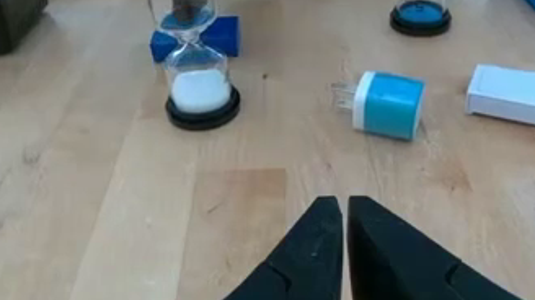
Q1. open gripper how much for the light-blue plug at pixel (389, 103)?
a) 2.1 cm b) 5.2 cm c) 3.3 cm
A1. c) 3.3 cm

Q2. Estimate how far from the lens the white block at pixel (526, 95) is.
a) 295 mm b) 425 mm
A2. a) 295 mm

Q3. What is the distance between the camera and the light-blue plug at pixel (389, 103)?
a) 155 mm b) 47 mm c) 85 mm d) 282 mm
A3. d) 282 mm

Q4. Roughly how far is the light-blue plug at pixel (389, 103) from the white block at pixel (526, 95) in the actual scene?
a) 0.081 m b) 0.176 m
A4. a) 0.081 m

